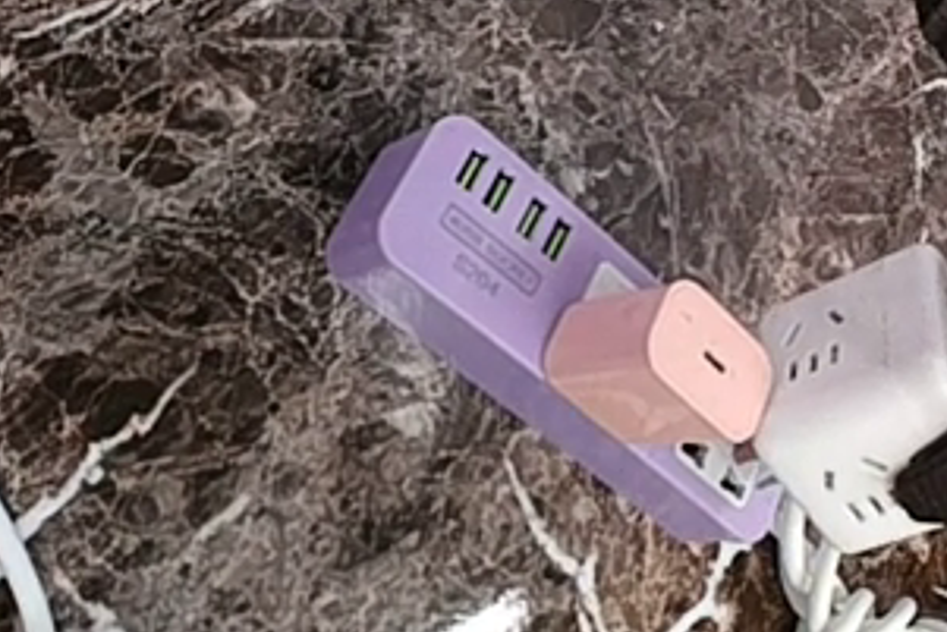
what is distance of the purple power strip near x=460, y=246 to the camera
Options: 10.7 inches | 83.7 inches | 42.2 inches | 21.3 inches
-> 10.7 inches
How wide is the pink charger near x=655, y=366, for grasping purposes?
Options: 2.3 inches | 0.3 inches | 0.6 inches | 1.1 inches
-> 2.3 inches
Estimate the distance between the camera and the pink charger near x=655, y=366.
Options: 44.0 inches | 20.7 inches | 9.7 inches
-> 9.7 inches
